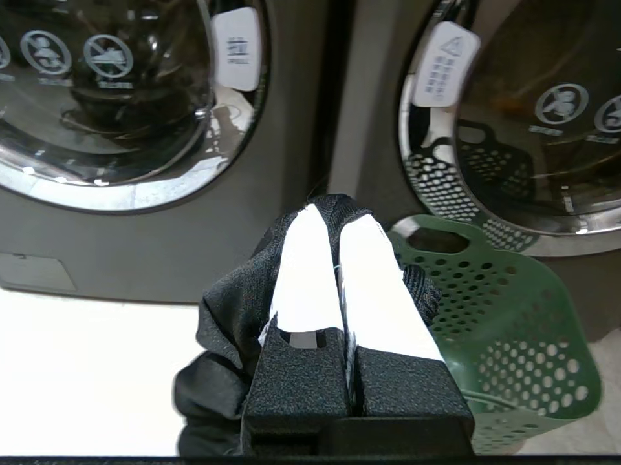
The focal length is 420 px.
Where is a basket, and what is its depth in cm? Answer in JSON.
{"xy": [502, 323], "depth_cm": 75.7}
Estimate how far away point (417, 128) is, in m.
0.539
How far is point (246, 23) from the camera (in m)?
0.482
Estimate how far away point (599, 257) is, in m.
0.687
